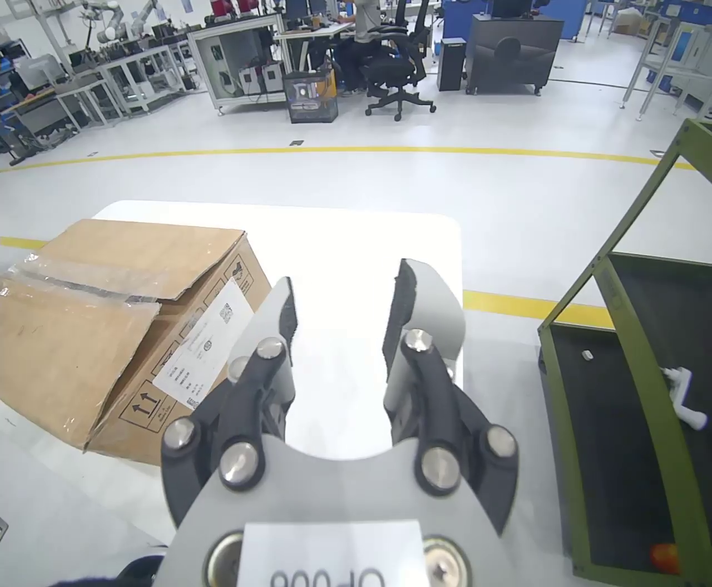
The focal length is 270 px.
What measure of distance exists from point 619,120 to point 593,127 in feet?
1.252

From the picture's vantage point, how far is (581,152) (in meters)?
1.873

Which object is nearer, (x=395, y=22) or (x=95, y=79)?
(x=395, y=22)

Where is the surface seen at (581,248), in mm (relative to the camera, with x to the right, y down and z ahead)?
(1158, -175, 1281)

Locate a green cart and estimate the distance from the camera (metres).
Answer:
(629, 333), 0.509 metres

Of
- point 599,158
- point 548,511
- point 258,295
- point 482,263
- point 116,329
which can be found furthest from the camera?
point 599,158

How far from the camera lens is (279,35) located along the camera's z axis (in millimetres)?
2430

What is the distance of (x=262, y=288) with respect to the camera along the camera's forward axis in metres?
0.363

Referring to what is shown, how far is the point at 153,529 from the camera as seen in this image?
264 millimetres

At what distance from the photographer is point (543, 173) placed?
1.733 meters

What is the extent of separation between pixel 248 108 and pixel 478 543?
162.20 inches

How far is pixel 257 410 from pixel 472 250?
1439 millimetres

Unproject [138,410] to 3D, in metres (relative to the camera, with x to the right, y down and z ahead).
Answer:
(-0.175, 0.106, 0.212)

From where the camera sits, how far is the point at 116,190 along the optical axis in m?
2.204

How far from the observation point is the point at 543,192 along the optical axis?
1.605m

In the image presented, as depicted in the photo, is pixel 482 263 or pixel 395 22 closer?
pixel 482 263

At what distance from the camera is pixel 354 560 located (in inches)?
1.69

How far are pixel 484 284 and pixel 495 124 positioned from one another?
189.8 cm
